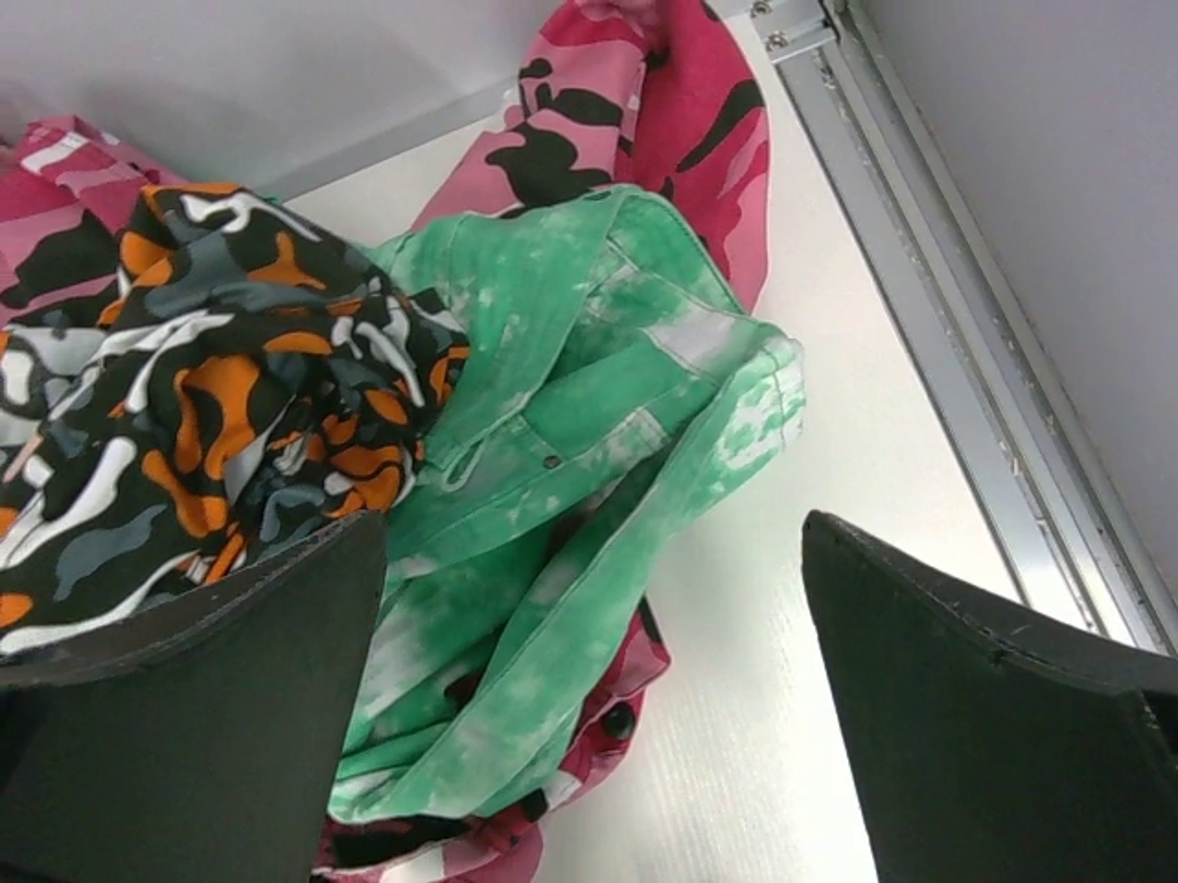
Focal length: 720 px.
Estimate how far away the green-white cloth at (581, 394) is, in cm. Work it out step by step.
Real span ≈ 28.3 cm
Opposite edges: (554, 769), (596, 193)
Span in pixels = √((596 - 554)² + (769 - 193)²) = 578 px
Depth = focal length · real span / span in pixels = 720 · 28.3 / 578 = 35.3 cm
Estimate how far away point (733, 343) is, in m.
0.327
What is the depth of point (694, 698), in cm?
38.5
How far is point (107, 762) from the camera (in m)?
0.067
